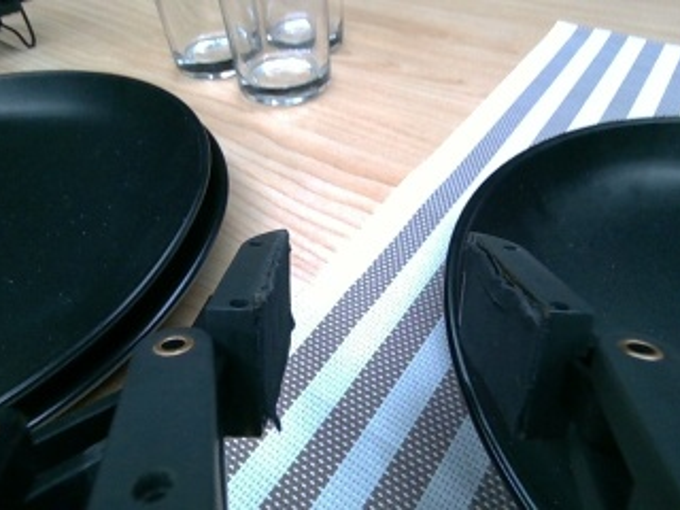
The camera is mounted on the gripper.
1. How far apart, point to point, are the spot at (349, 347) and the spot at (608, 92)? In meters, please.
0.225 m
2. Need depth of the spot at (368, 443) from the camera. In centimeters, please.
13.3 cm
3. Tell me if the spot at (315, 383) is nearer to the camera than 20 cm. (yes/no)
yes
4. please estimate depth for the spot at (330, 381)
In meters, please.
0.147 m
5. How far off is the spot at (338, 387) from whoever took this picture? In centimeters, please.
14.5 cm
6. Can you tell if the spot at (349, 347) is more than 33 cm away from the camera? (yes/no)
no
